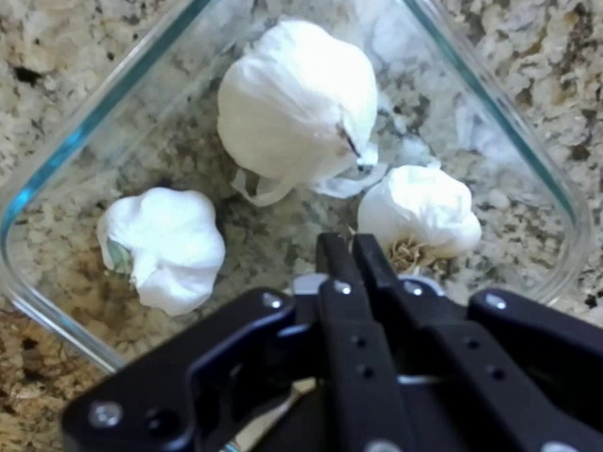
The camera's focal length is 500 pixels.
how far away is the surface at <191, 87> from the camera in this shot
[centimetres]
20.8 centimetres

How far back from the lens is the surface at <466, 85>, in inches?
8.9 inches

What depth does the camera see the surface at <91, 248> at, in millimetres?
224 millimetres

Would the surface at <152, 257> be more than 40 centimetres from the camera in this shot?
no

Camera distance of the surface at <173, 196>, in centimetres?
19.4 centimetres

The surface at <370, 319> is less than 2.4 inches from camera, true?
no

